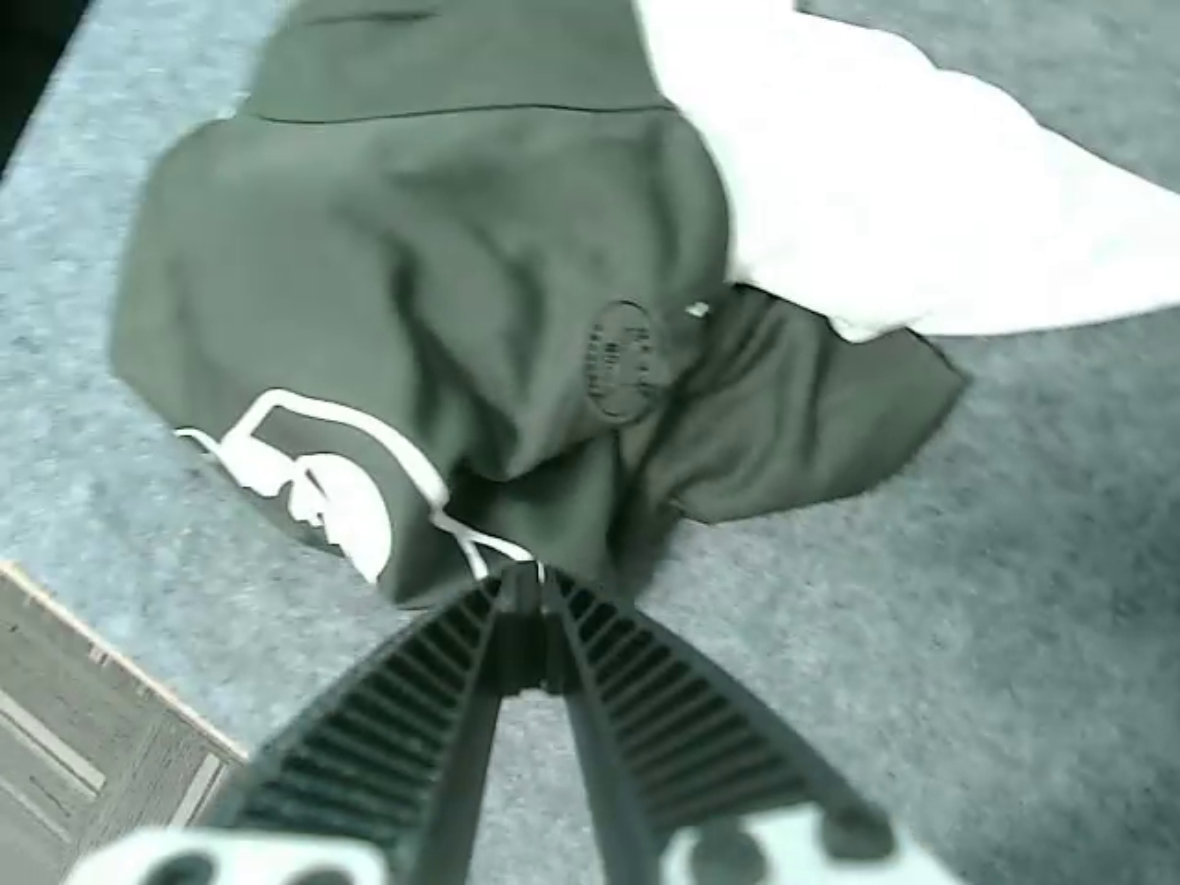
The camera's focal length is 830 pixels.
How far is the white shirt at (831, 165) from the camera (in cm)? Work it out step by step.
True size ≈ 15.7 cm
Endpoints: (655, 74), (1121, 316)
Apparent size = √((1121 − 655)² + (316 − 74)²) = 525 px
Distance = focal length × true size ÷ apparent size = 830 × 15.7 ÷ 525 = 24.8 cm
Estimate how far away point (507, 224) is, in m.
0.227
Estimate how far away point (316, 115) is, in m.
0.240
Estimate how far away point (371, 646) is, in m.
0.302
